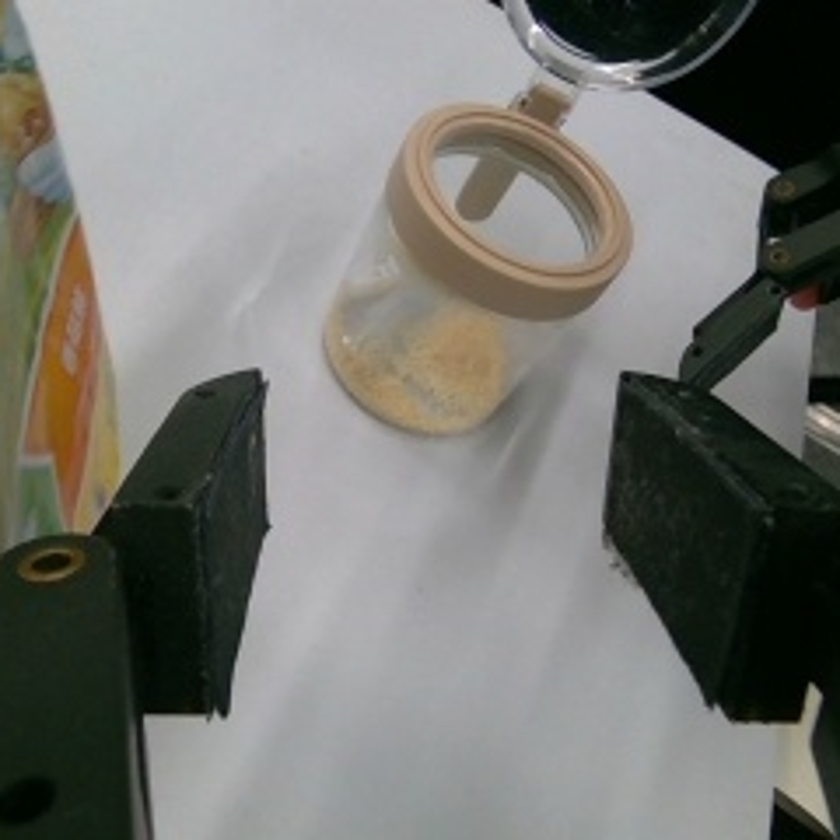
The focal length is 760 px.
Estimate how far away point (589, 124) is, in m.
0.440
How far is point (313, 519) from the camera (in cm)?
26.3
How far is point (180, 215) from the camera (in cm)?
31.3
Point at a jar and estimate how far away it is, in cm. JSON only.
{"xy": [495, 246], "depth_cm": 22.1}
